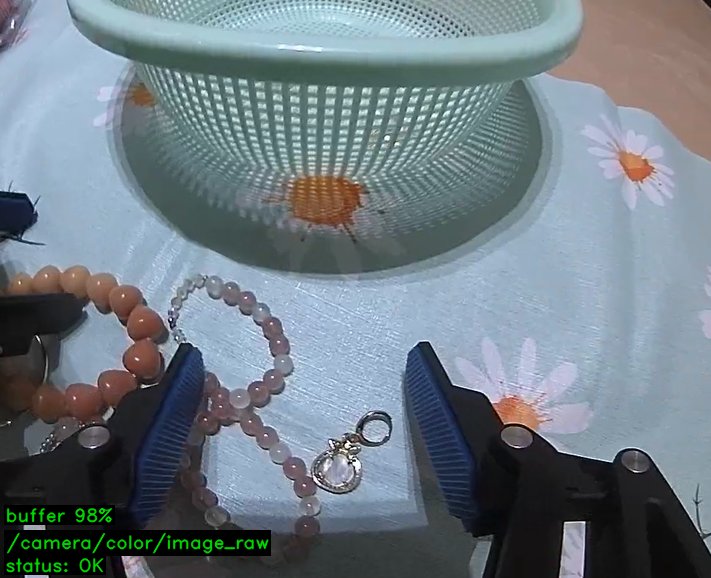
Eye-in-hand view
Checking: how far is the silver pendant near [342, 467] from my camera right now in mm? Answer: 117
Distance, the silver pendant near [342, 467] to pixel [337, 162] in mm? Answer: 98
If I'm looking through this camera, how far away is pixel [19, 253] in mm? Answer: 132
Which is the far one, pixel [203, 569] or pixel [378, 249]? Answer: pixel [378, 249]
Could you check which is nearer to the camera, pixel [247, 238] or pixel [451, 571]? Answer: pixel [451, 571]
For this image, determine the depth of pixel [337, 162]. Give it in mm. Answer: 144
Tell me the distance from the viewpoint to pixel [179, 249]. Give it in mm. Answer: 143
